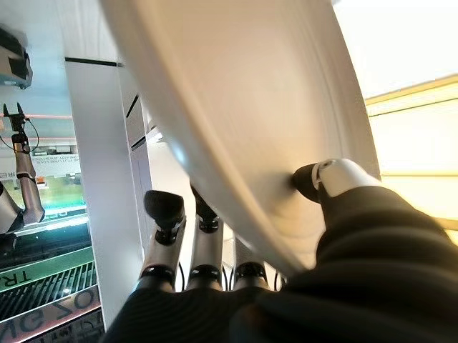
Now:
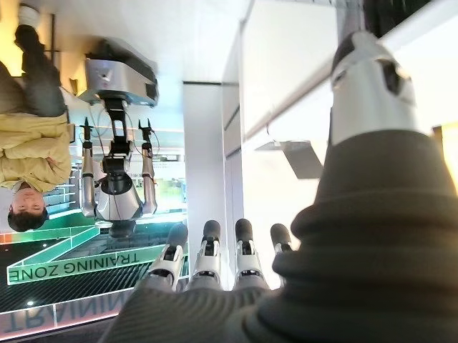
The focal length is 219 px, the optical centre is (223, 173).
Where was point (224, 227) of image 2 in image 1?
[137, 222]
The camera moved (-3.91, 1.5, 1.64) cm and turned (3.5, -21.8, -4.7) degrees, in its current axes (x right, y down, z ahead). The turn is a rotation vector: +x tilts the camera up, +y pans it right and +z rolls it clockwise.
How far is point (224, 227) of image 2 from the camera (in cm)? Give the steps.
Match in image 1: (137, 222)
Lens distortion: small
With the camera's turn undone = (137, 222) rotated by (-3.5, 21.8, 4.7) degrees = (220, 229)
Disparity in x = 220 - 224 = -4 px, too small to triangulate
Depth ~ 191.1 cm
